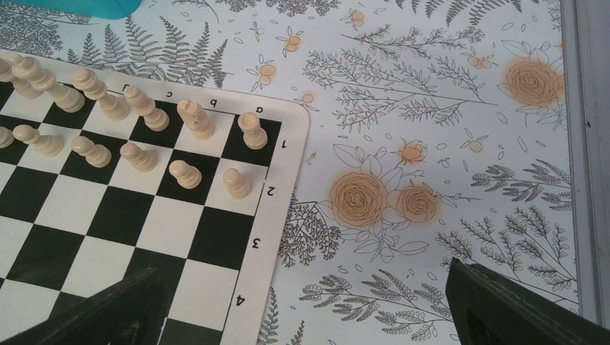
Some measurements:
The floral cloth @ (431,144) appears at a camera distance of 23 cm.
The Euclidean distance from the spot at (124,226) to the floral cloth @ (431,144) measures 23 cm.
Looking through the camera, the spot at (436,193) is about 22 cm away.
Measured from the camera, the spot at (521,63) is 25 cm away.
From where the picture was taken, the spot at (50,113) is about 24 cm away.
The picture puts the spot at (24,314) at a depth of 19 cm.
